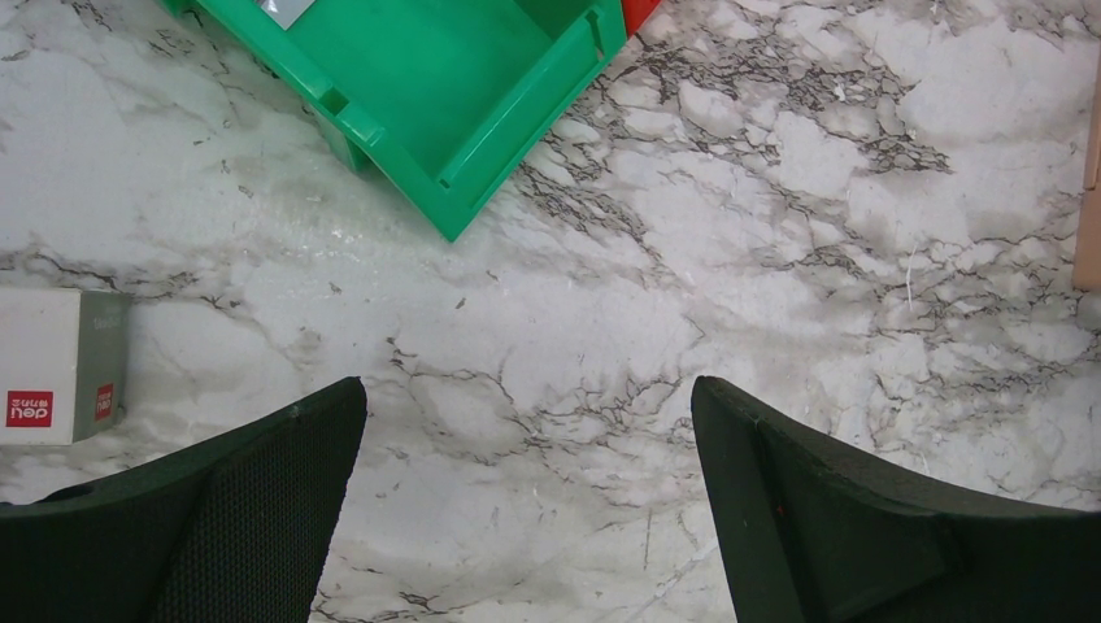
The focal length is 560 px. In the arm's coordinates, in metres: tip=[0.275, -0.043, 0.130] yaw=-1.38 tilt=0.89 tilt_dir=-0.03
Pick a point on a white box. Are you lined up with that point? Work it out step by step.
White box: at (62, 325)
Spot straight below the gripper: (469, 354)
Gap right in the picture ≈ -0.145 m
Gap up in the picture ≈ 0.015 m
Picture right, in the arm's axes = (cos(yaw), sin(yaw)) = (cos(-1.38), sin(-1.38)) = (0.190, -0.982)
Picture up, in the arm's axes = (-sin(yaw), cos(yaw)) = (0.982, 0.190)
Move = gap right * picture right + gap up * picture up = -0.145 * (0.190, -0.982) + 0.015 * (0.982, 0.190) = (-0.013, 0.145) m
Target = tip + move = (0.275, -0.043) + (-0.013, 0.145) = (0.262, 0.102) m
Length of the move = sqrt((-0.013)^2 + 0.145^2) = 0.146 m
Lined up (within 0.02 m)? 0.146 >= 0.02, so no
